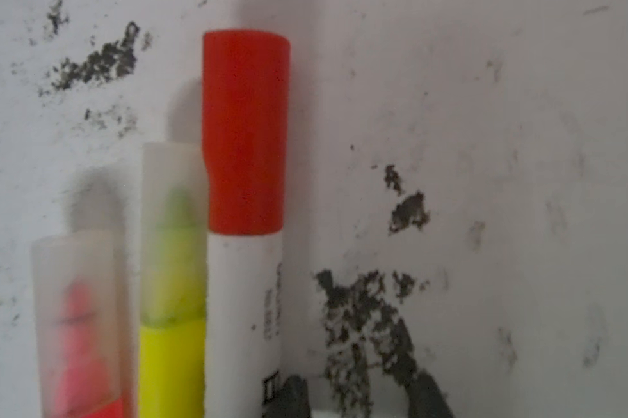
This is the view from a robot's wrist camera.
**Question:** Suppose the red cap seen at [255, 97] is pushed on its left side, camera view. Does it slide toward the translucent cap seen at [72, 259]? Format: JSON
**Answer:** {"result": "no"}

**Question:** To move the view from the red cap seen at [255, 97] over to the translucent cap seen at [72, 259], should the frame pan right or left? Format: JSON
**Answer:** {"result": "left"}

